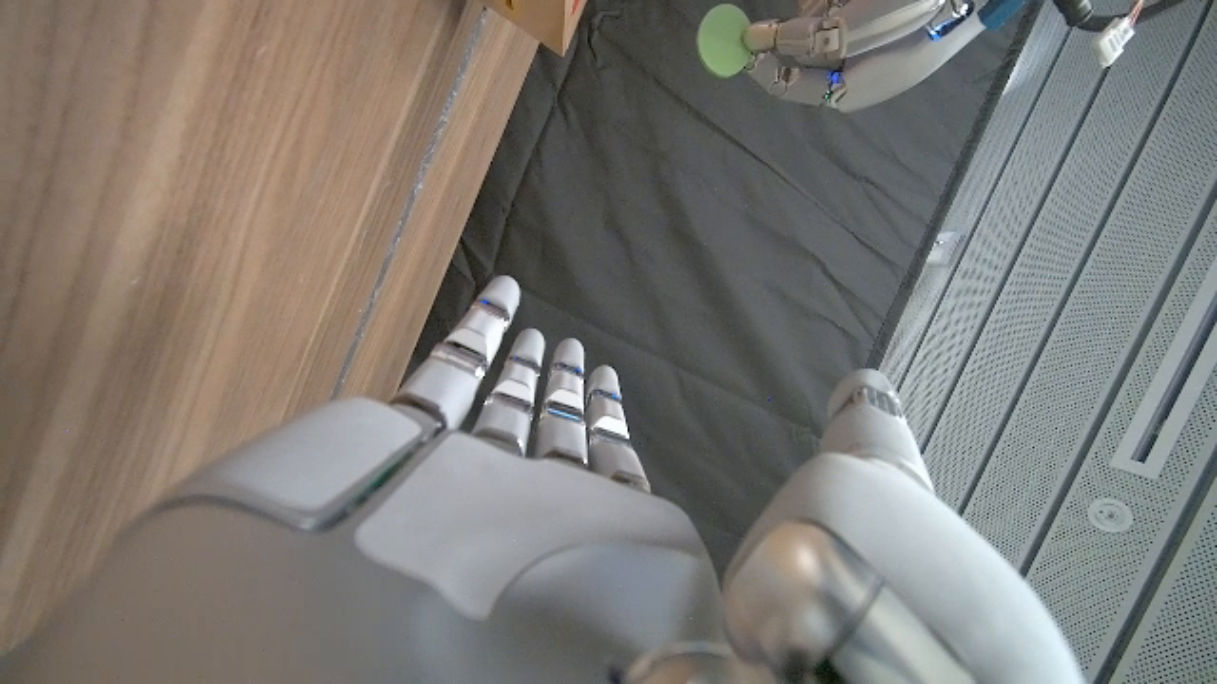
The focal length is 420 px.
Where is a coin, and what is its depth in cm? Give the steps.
Pixel: (723, 37)
Edges: (696, 41), (744, 41)
Apparent size = 744 - 696 = 48 px
True size ≈ 3.7 cm
Depth = focal length × true size / apparent size = 420 × 3.7 / 48 = 32.4 cm
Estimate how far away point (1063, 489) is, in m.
1.143
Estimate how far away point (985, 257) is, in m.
1.637
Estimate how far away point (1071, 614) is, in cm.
103.8
